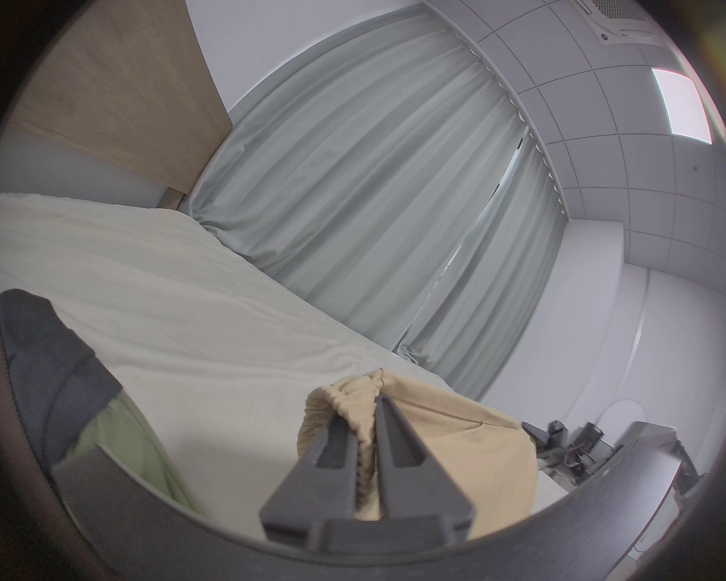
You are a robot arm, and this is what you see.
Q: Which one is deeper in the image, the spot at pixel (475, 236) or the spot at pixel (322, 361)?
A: The spot at pixel (475, 236)
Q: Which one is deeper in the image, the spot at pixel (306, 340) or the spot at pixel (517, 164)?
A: The spot at pixel (517, 164)
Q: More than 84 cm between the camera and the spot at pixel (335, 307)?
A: Yes
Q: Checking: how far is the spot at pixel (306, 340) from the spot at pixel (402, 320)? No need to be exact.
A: 81 cm
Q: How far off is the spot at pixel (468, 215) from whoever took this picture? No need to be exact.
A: 120 cm
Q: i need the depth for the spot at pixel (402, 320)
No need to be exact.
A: 122 cm
